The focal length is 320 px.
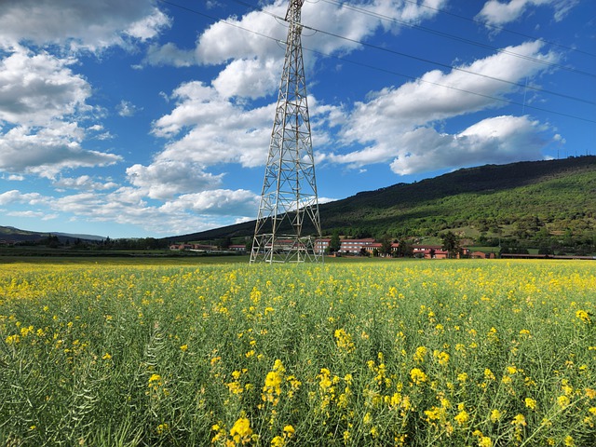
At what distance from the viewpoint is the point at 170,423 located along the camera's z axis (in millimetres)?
2713

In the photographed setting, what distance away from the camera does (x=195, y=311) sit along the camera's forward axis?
19.7 feet

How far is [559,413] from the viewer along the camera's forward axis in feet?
8.39

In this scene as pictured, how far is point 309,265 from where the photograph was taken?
20.5 m

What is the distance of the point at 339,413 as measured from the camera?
2822 millimetres

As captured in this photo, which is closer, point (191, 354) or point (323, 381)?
point (323, 381)

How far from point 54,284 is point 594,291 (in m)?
16.3

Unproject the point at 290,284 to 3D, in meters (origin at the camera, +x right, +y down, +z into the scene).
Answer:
(-0.24, 1.82, 9.62)

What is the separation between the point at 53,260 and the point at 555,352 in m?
45.0

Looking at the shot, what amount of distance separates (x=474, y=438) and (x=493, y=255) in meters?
88.8

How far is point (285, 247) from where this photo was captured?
2270cm

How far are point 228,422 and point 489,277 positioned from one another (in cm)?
1512

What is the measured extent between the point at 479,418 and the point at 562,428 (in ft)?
2.08

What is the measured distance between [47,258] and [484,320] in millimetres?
48225

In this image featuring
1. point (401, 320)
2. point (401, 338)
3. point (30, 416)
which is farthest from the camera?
point (401, 320)

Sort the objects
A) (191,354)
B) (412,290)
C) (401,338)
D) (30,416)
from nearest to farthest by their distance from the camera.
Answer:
(30,416) < (191,354) < (401,338) < (412,290)

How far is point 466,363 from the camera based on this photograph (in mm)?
3393

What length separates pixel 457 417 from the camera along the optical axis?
7.72 ft

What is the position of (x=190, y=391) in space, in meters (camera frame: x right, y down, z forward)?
(-0.96, 1.50, 2.88)

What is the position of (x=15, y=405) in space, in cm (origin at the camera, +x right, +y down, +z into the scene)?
(-204, 132, 234)

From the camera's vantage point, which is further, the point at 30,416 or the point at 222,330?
the point at 222,330

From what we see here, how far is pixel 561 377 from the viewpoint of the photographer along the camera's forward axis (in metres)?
3.38

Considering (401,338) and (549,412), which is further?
(401,338)
